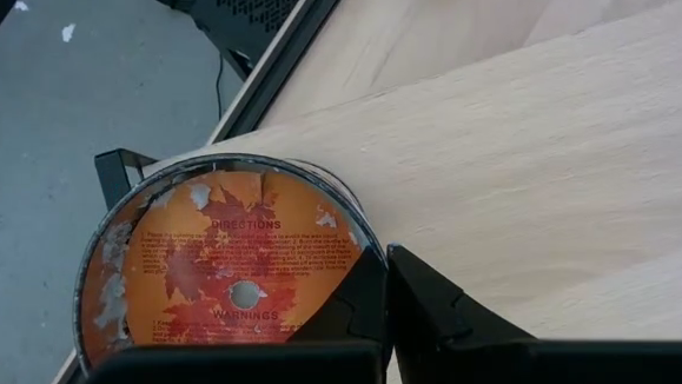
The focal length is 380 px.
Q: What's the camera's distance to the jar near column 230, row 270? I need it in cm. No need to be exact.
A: about 11 centimetres
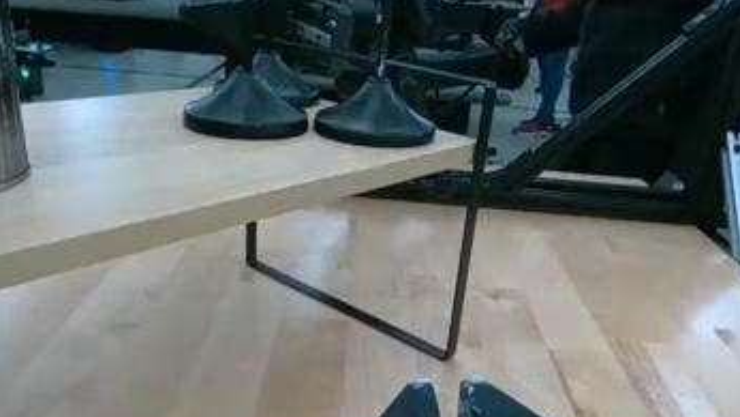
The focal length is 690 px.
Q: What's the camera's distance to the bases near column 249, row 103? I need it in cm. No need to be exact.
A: about 38 centimetres
